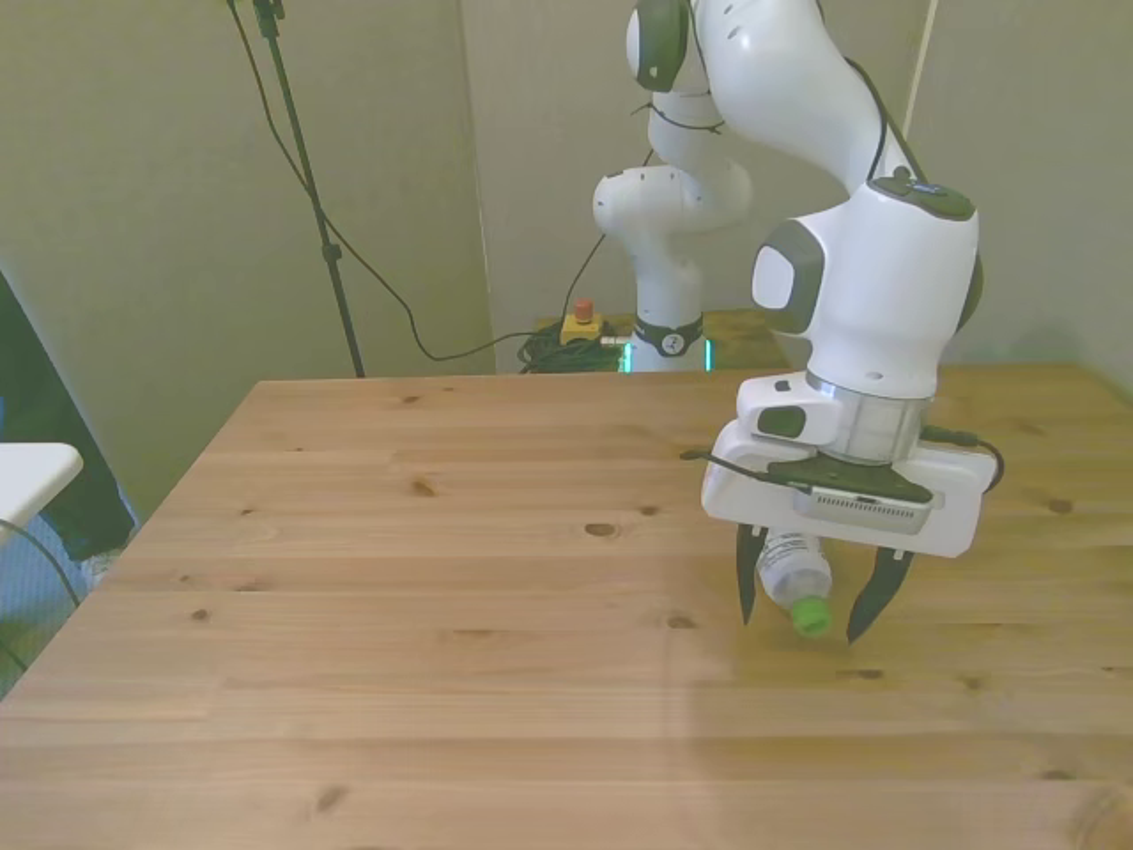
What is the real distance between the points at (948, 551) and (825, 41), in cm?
43.8
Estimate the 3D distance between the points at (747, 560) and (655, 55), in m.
0.54
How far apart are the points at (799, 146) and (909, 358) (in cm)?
28.5
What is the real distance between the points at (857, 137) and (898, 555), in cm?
35.7
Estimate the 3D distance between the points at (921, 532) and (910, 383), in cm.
12.5
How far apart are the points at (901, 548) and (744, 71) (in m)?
0.42
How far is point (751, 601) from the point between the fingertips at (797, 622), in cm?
4.7
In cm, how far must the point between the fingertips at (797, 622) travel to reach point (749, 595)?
5.1
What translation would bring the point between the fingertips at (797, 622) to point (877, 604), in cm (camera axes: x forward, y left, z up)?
-3.2, -5.2, 2.3
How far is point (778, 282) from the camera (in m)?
0.51
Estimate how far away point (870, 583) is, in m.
0.54
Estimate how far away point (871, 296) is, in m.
0.44
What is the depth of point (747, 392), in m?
0.51
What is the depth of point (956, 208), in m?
0.42
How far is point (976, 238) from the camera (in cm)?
42.6
